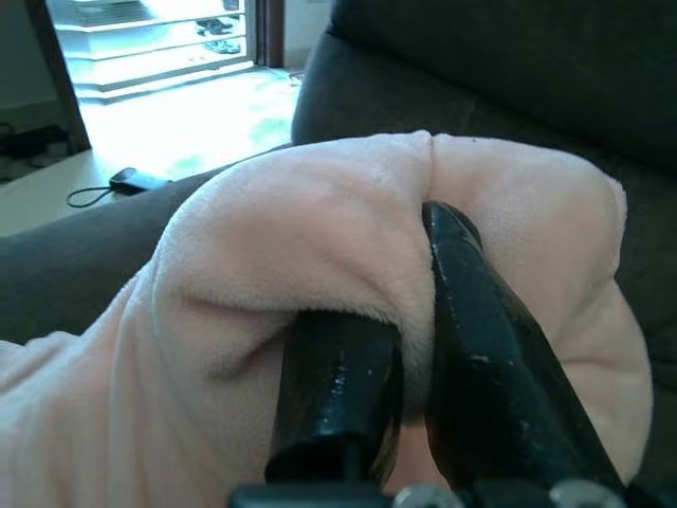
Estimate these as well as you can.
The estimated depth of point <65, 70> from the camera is 100 cm.
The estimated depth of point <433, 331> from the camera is 6 cm.
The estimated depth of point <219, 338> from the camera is 7 cm.
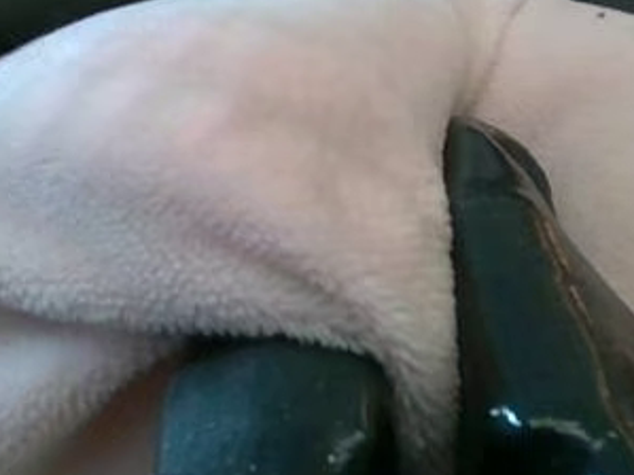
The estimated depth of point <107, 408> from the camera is 7 cm.
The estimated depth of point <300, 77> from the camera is 7 cm.
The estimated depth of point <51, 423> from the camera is 7 cm.
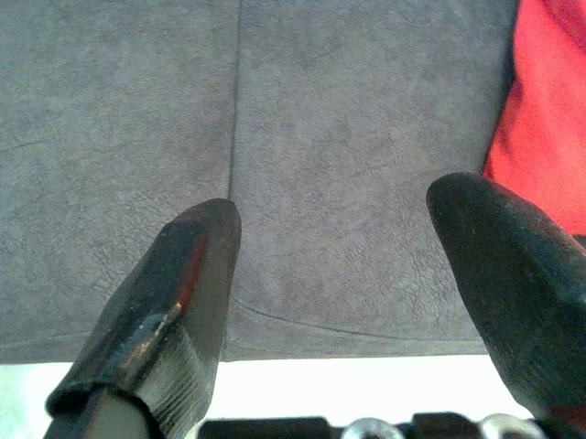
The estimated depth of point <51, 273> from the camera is 24 cm.
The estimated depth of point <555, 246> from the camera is 6 cm.
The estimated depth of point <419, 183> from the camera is 28 cm.
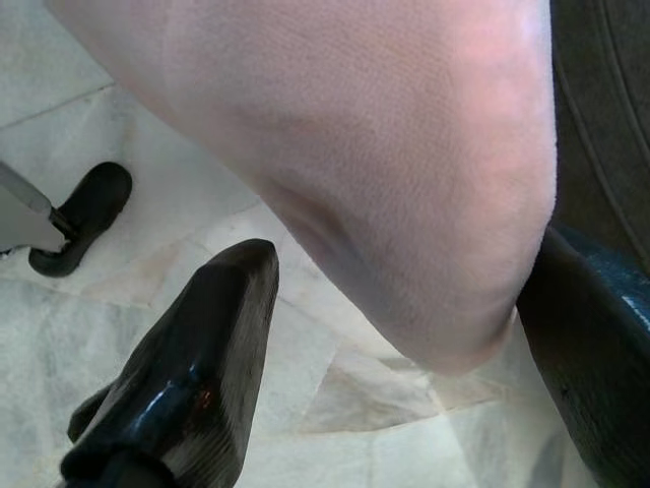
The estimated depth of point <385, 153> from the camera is 6 cm.
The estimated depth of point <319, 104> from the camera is 6 cm.
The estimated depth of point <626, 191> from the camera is 34 cm.
